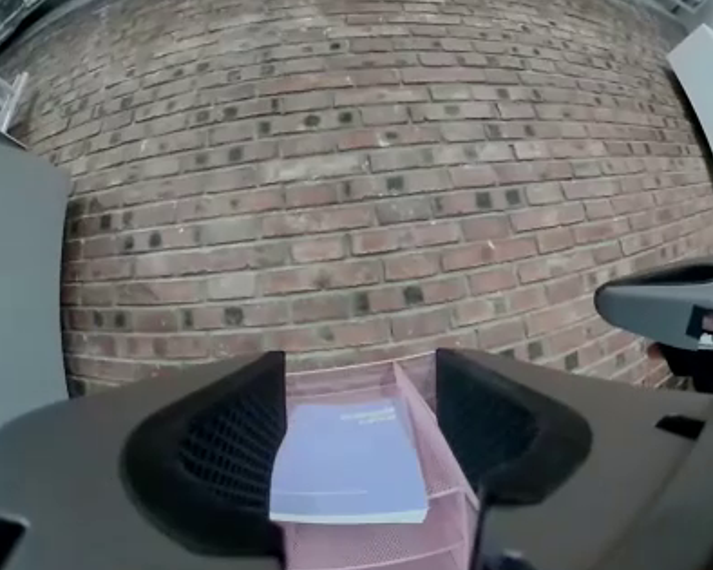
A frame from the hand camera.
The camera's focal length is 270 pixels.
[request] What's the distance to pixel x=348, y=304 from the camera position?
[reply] 55.0 cm
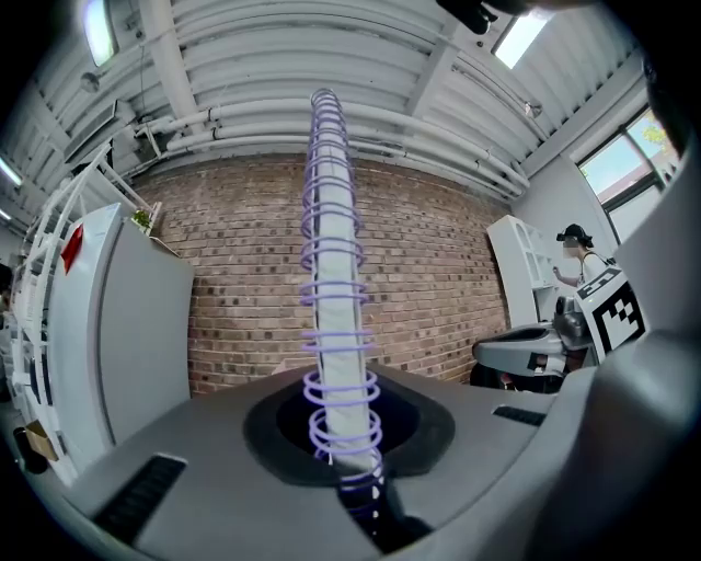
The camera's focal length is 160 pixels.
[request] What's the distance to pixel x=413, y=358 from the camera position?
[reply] 88.7 cm
